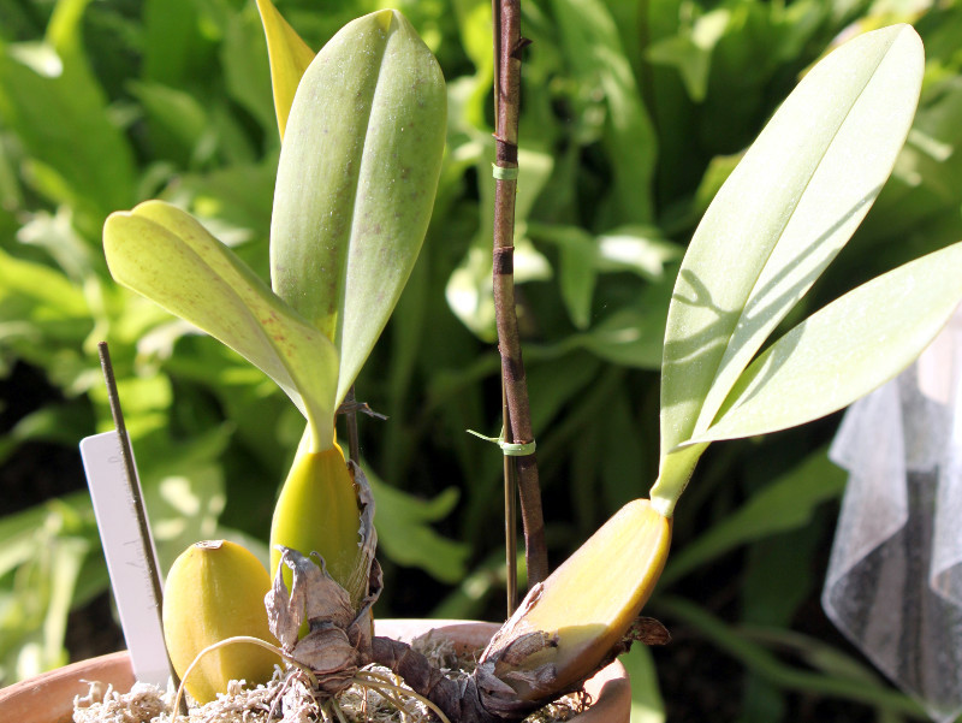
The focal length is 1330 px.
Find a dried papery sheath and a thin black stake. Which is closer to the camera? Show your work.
Dried papery sheath: pixel (322, 621), depth ≈ 33.9 cm
Thin black stake: pixel (134, 493), depth ≈ 38.4 cm
Compare the depths: 33.9 < 38.4
Closer to the camera: dried papery sheath
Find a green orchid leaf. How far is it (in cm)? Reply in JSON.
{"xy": [784, 220], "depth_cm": 34.9}
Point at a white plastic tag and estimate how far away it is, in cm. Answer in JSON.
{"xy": [126, 557], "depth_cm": 39.7}
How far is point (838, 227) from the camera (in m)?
0.33
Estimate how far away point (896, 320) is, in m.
0.31
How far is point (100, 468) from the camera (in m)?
0.39
